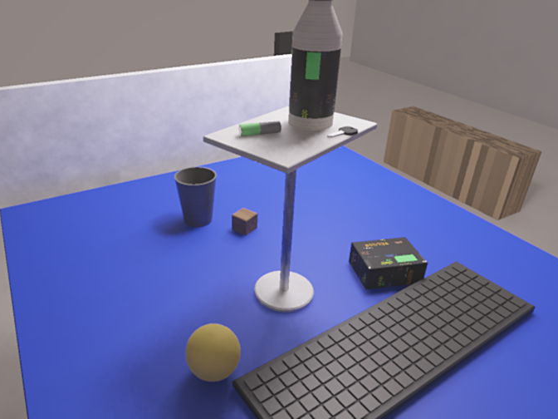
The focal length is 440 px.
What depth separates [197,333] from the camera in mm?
521

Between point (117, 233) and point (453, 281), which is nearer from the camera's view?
point (453, 281)

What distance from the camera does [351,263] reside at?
0.75m

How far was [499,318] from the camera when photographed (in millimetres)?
636

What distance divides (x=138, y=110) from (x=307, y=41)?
584 mm

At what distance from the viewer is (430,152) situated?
281.4 centimetres

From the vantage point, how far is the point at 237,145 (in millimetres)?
503

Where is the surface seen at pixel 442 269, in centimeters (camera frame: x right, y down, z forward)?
(26.2, 9.7, 73.2)

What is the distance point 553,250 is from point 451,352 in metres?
2.08

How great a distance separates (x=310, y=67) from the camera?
0.51m

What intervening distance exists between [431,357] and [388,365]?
0.194 ft

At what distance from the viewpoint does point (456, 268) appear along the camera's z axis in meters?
0.73

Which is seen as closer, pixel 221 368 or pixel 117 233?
pixel 221 368

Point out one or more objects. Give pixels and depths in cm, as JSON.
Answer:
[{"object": "cube", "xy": [244, 221], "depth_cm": 80.0}, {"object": "key", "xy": [344, 131], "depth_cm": 54.1}, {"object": "keyboard", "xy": [385, 351], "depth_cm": 57.4}, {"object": "ball", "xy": [212, 352], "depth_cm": 50.3}]

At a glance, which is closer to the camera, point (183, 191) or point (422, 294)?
point (422, 294)

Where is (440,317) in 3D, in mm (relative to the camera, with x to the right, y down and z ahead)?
(223, 150, 633)

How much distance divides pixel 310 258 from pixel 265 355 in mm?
225

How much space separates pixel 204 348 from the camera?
504mm
